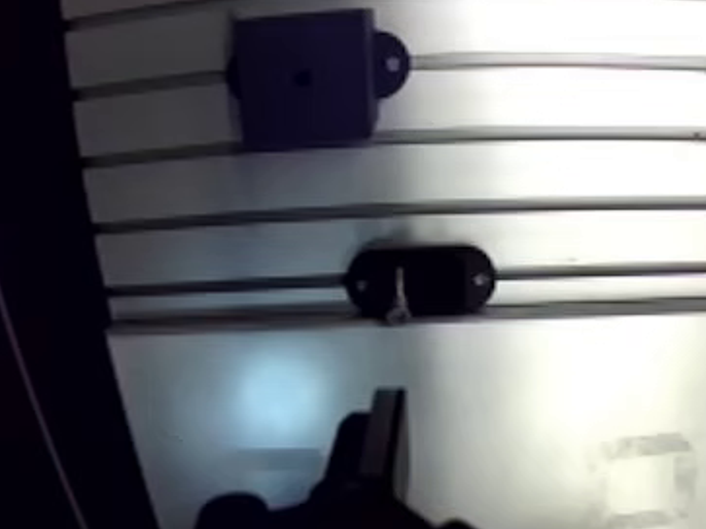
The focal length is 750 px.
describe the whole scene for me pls A wrist view looks onto a silvery-grey grooved surface with a plain smooth section below the slots. A dark purple squarish block with rounded tabs sits near the top, and a black oval piece with a small metallic pin-like part on it sits around the middle. The dark gripper pokes in from the bottom, and there's bright glare on the right plus a bluish light spot at lower left.
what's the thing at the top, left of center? dark purple squarish block with rounded tabs
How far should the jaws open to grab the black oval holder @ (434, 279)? approximately 0.051 m
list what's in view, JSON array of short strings ["dark purple block", "black oval holder", "small metallic pin", "grey grooved surface", "black gripper"]
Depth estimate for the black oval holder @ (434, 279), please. approximately 0.514 m
